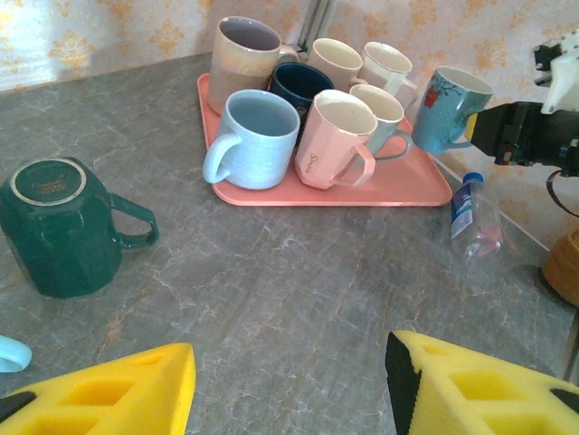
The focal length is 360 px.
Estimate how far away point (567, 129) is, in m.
0.347
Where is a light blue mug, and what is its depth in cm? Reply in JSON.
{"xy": [250, 151], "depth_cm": 40.9}
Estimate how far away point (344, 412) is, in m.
0.328
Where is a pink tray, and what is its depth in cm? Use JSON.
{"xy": [411, 180], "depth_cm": 57.0}
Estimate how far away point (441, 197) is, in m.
0.564
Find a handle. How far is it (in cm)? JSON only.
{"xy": [128, 240], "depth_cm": 34.6}
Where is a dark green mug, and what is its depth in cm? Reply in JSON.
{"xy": [67, 245], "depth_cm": 26.6}
